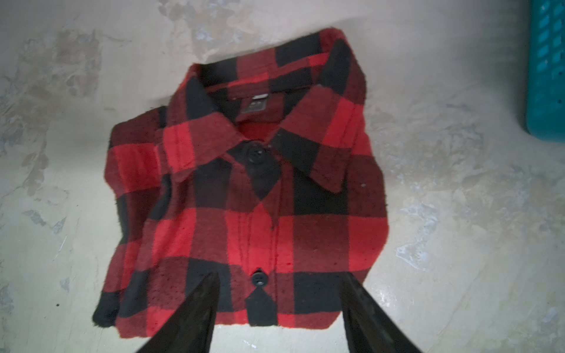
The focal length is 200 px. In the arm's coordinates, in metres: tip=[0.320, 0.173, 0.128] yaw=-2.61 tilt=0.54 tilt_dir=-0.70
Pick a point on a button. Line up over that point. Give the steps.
Button: pixel (259, 278)
Going straight down, the gripper lands at: (288, 256)
Error right in the picture: about -0.020 m
Error up in the picture: about -0.017 m
Picture right, in the arm's axes = (cos(yaw), sin(yaw)) = (cos(-2.61), sin(-2.61)) = (-0.862, -0.507)
Picture up, in the arm's axes = (-sin(yaw), cos(yaw)) = (0.507, -0.862)
Move = error right * picture right + error up * picture up = -0.020 * (-0.862, -0.507) + (-0.017) * (0.507, -0.862) = (0.009, 0.025) m
Target = tip + move = (0.320, 0.173) + (0.009, 0.025) = (0.329, 0.198) m
Length of the move = sqrt(0.009^2 + 0.025^2) = 0.027 m
Lined up already (within 0.02 m)? 0.027 >= 0.02, so no
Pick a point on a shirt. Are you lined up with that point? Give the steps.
Shirt: pixel (246, 183)
Going straight down, the gripper lands at: (288, 256)
Error right in the picture: about -0.034 m
Error up in the picture: about 0.047 m
Picture right, in the arm's axes = (cos(yaw), sin(yaw)) = (cos(-2.61), sin(-2.61)) = (-0.862, -0.507)
Picture up, in the arm's axes = (-sin(yaw), cos(yaw)) = (0.507, -0.862)
Move = error right * picture right + error up * picture up = -0.034 * (-0.862, -0.507) + 0.047 * (0.507, -0.862) = (0.053, -0.023) m
Target = tip + move = (0.320, 0.173) + (0.053, -0.023) = (0.373, 0.150) m
Length of the move = sqrt(0.053^2 + (-0.023)^2) = 0.058 m
Lined up (within 0.02 m)? 0.058 >= 0.02, so no
